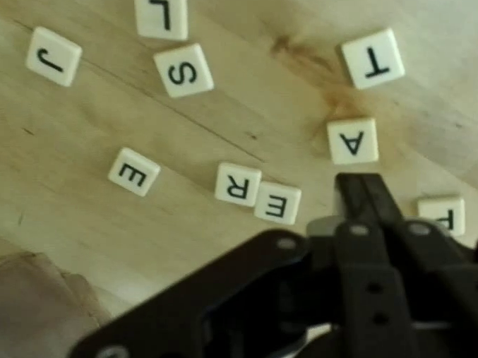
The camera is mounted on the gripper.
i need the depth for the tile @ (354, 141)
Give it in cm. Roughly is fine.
21cm
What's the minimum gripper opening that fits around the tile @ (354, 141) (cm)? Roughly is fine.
2cm
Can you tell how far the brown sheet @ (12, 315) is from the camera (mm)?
298mm
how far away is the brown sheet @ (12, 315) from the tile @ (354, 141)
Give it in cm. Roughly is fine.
22cm
